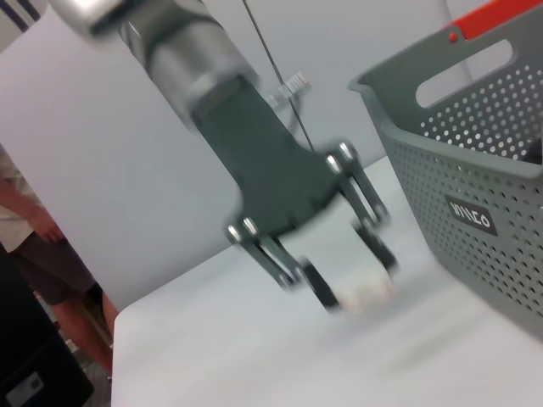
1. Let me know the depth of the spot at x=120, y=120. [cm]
Its depth is about 72.7 centimeters.
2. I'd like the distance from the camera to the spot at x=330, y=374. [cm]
43.8 centimeters.
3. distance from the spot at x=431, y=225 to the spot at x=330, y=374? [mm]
approx 157 millimeters
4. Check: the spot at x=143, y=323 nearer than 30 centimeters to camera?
No.
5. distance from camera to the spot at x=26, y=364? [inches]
I'd say 28.8 inches.
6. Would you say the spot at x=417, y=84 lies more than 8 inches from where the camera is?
Yes.
